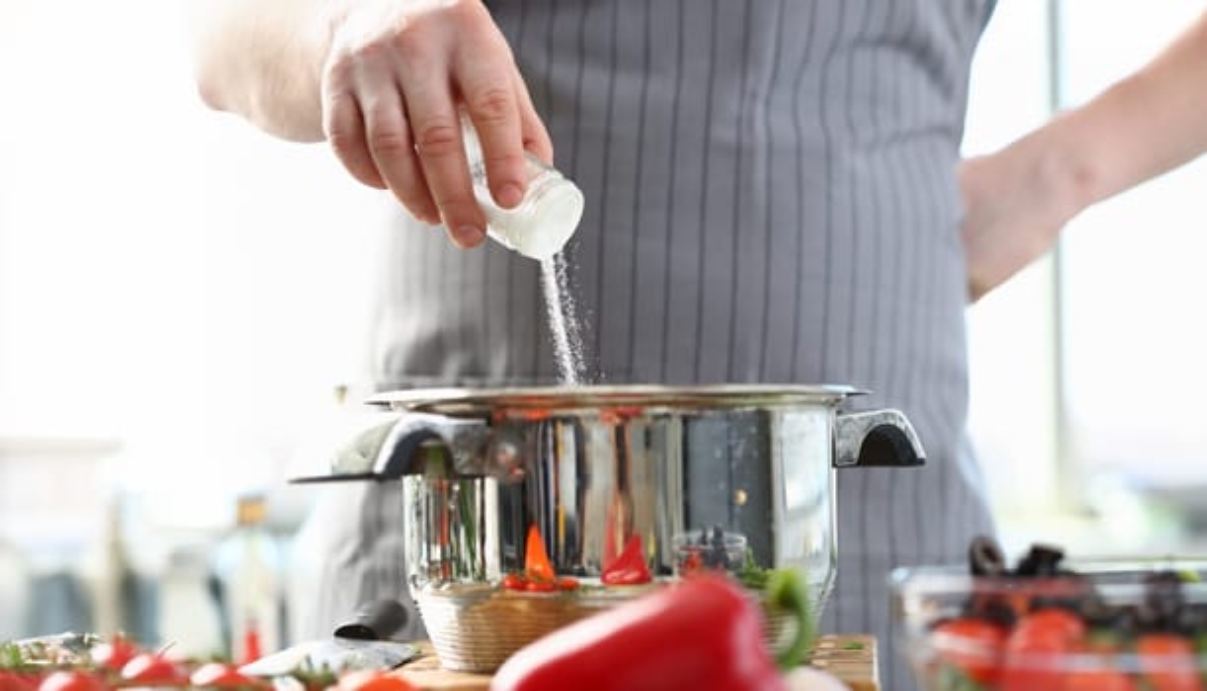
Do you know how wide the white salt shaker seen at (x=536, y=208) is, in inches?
1.9 inches or so.
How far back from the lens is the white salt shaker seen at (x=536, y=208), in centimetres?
It's about 138.2 centimetres away.
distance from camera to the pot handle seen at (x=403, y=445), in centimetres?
Looks like 122.8 centimetres.
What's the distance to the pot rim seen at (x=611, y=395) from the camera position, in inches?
About 48.7 inches from the camera.
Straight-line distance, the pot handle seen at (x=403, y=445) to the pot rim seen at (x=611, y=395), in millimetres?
Roughly 97 millimetres in a straight line.
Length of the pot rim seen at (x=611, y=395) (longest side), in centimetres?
Around 22.6 centimetres, longest side.
